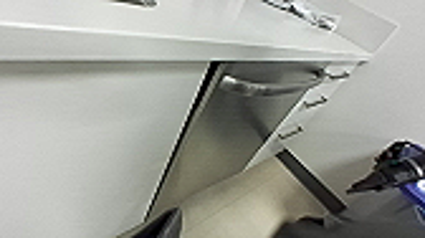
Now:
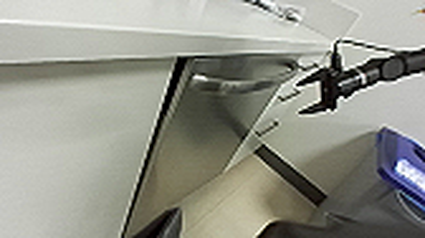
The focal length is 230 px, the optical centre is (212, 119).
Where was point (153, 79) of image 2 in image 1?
[190, 78]
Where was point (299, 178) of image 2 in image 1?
[319, 186]
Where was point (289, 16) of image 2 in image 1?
[322, 23]
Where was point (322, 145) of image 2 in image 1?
[345, 155]
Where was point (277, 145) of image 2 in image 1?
[299, 151]
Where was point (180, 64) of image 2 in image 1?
[213, 67]
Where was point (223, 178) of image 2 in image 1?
[243, 176]
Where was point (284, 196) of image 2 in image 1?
[301, 201]
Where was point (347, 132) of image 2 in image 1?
[373, 145]
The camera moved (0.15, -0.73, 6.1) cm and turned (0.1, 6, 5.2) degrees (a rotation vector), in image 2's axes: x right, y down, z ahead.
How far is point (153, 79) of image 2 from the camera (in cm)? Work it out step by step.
Match in image 1: (190, 78)
Lens distortion: small
Without the rotation = (190, 78) rotated by (-0.1, -6, -5.2) degrees = (162, 81)
Shift in x = 162 - 153 = 9 px, too small to triangulate
Depth by eye ≈ 39.9 cm
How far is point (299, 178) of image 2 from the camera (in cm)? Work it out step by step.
Match in image 1: (319, 186)
Lens distortion: small
Without the rotation = (319, 186) rotated by (-0.1, -6, -5.2) degrees = (296, 175)
Shift in x = 296 - 299 = -3 px, too small to triangulate
Depth by eye ≈ 146.0 cm
